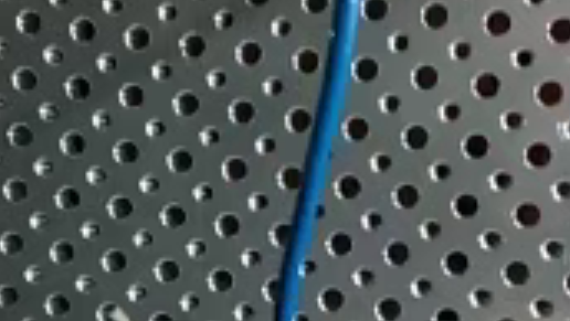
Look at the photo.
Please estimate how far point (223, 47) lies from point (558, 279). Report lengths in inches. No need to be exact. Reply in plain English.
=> It's about 5 inches.
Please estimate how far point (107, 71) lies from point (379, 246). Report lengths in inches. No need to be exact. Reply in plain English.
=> It's about 4 inches.
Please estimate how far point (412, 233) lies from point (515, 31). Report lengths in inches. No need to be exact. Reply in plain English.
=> It's about 3 inches.
